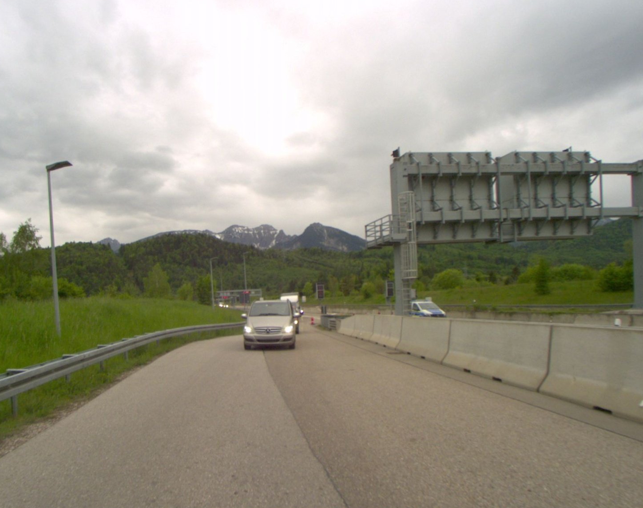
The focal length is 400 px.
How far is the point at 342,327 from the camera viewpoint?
24077mm

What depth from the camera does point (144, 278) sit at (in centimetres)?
7354

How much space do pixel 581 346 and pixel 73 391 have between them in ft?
28.5

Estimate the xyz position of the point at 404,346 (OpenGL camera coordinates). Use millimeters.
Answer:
(2564, -3090, -13672)

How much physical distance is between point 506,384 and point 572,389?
1448 millimetres

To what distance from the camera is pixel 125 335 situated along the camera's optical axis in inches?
652

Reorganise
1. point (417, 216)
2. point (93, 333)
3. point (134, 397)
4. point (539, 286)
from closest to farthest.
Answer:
1. point (134, 397)
2. point (93, 333)
3. point (417, 216)
4. point (539, 286)

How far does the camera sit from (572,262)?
80114 millimetres

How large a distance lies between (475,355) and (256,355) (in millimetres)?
6825

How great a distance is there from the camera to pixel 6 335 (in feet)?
31.4

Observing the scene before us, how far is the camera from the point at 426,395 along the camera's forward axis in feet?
24.8

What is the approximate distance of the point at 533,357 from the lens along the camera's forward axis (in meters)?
7.73

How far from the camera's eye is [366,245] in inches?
937

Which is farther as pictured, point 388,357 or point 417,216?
point 417,216

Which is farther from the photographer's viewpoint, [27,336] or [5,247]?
[5,247]

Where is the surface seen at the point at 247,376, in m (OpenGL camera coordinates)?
(-1.82, -2.92, -9.21)

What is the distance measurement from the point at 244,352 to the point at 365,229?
11709 mm

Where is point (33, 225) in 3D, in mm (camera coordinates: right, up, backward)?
(-35214, 3744, -44587)

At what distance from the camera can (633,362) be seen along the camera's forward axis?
595 centimetres

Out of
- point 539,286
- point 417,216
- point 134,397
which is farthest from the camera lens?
point 539,286

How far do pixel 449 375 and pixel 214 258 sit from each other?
35.4 metres

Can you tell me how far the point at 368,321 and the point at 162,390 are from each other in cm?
1213

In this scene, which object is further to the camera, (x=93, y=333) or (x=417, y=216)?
(x=417, y=216)
